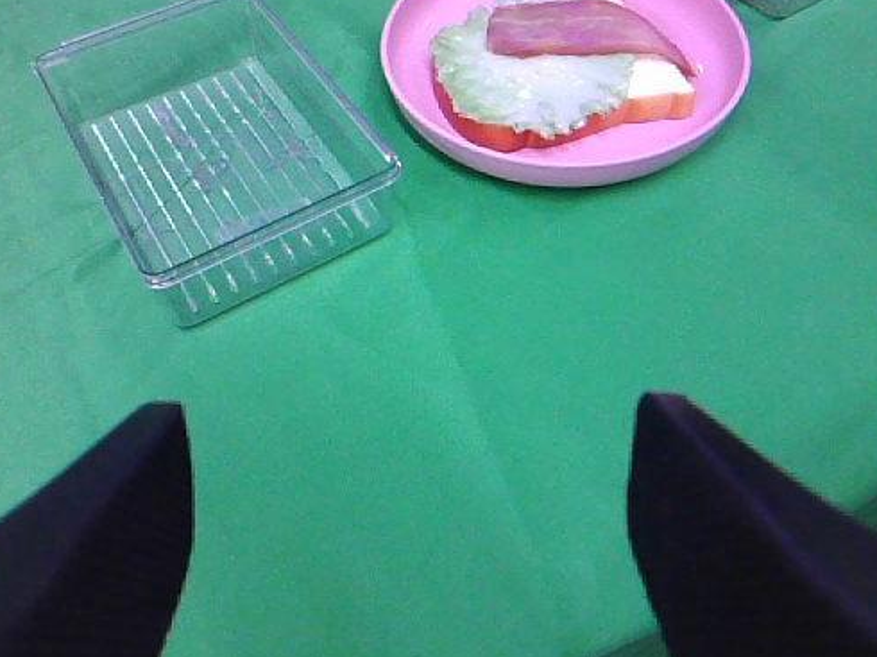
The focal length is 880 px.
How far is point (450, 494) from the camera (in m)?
0.371
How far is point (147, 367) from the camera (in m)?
0.419
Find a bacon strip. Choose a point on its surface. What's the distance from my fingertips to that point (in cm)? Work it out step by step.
Where the fingertips would meet: pixel (405, 459), depth: about 12.1 cm
Bacon strip: pixel (566, 25), depth: about 52.1 cm
Ahead = object depth - fingertip depth = 52.1 - 12.1 = 40.0 cm
Right of the fingertips: about 9.4 cm
Down from the fingertips: about -15.0 cm
Distance = sqrt(ahead^2 + right^2 + down^2) = sqrt(40.0^2 + 9.4^2 + (-15.0)^2) = 43.7 cm
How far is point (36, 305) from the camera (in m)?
0.446
